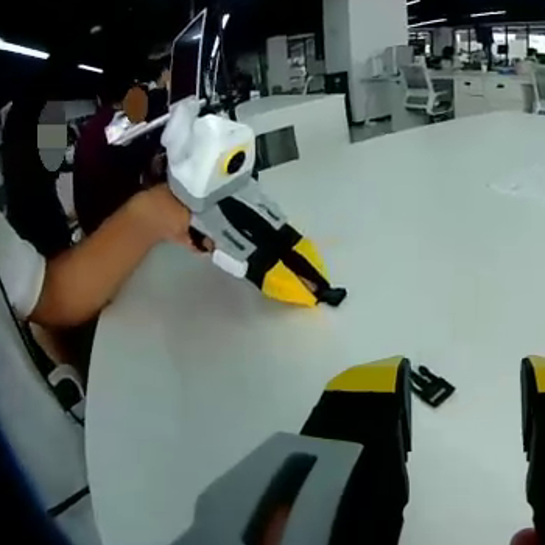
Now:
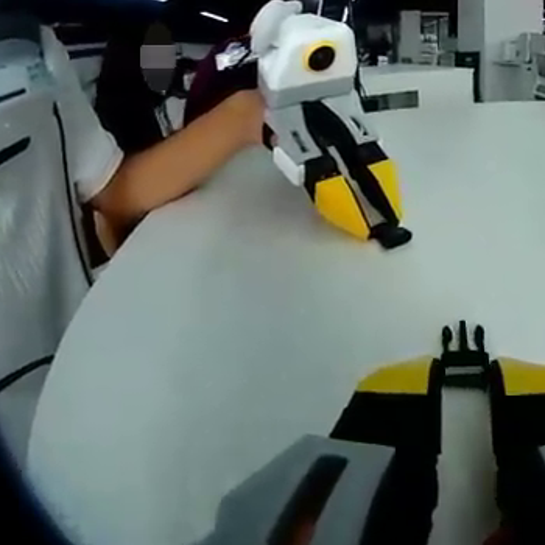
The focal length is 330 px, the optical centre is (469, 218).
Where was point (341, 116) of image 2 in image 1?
[251, 205]
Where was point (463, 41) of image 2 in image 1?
[330, 61]
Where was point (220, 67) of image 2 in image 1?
[110, 142]
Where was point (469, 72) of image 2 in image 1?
[340, 98]
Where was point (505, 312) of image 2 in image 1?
[430, 341]
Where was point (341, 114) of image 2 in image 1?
[251, 204]
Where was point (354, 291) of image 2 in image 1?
[319, 353]
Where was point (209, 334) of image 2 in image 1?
[224, 417]
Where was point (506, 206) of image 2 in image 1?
[407, 253]
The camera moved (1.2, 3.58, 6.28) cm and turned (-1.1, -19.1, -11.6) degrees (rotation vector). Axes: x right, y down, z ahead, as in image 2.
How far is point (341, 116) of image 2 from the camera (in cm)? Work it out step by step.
In image 1: (251, 205)
Lens distortion: too large to triangulate
Estimated depth ≈ 24.7 cm
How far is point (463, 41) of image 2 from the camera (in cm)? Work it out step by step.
In image 1: (330, 61)
Lens distortion: too large to triangulate
Estimated depth ≈ 471.8 cm
